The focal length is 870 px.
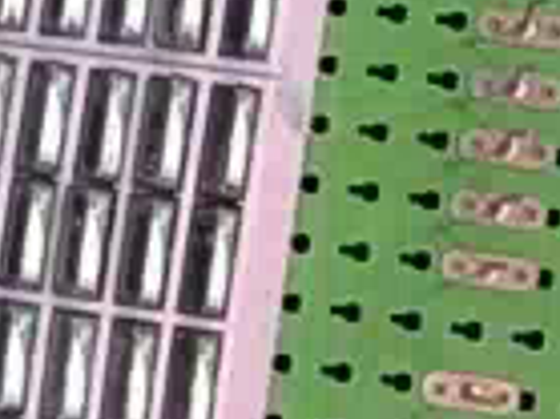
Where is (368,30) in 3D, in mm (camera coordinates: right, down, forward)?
(75, -145, 733)

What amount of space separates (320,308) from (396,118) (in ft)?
0.55

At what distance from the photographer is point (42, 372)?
0.58 meters

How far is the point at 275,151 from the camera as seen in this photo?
2.047 feet

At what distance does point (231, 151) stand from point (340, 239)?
0.17 metres

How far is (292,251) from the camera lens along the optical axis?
0.72m

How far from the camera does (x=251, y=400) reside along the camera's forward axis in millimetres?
642

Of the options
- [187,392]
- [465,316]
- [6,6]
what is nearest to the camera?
[187,392]

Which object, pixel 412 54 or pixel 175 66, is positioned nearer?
pixel 175 66

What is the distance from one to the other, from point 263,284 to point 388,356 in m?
0.13

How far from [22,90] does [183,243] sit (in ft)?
0.49

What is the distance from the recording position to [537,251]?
0.68 metres

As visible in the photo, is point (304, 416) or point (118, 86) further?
point (304, 416)

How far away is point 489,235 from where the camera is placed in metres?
0.69

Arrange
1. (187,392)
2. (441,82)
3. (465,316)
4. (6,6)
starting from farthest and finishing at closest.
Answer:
1. (441,82)
2. (465,316)
3. (6,6)
4. (187,392)

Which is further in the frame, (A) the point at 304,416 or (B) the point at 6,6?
(A) the point at 304,416

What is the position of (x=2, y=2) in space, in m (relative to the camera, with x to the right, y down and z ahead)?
(-0.183, -0.136, 0.621)

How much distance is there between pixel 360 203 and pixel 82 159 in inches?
9.01

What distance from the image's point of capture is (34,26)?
0.62 metres

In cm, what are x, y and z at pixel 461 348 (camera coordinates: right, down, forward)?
(14.6, 11.2, 68.2)

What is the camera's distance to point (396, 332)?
0.69 metres

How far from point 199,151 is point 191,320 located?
0.11 m

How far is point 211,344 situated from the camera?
56.5cm
